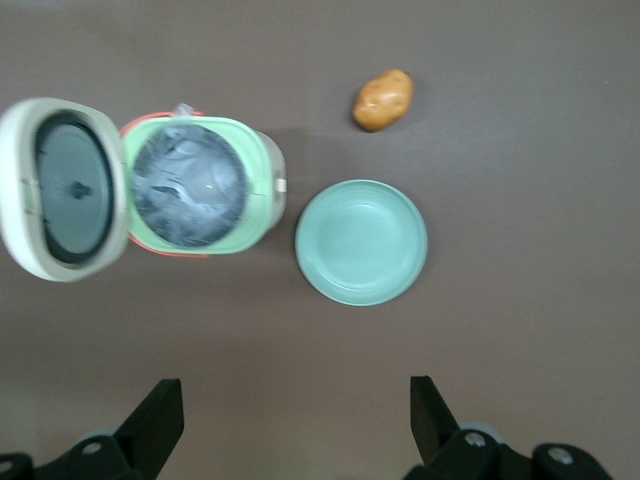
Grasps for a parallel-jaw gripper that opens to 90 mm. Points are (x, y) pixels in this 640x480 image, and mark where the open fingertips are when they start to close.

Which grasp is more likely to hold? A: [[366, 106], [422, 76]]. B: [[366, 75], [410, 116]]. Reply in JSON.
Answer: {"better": "B", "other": "finger_hits_object"}

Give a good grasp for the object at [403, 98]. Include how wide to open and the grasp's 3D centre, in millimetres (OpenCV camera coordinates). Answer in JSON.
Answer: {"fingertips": [[362, 79], [403, 124]], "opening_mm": 87, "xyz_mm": [85, -200, 555]}

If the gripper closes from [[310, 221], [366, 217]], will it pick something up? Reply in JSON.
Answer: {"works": false, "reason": "too_narrow"}

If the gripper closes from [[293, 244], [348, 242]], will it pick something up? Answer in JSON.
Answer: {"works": true}

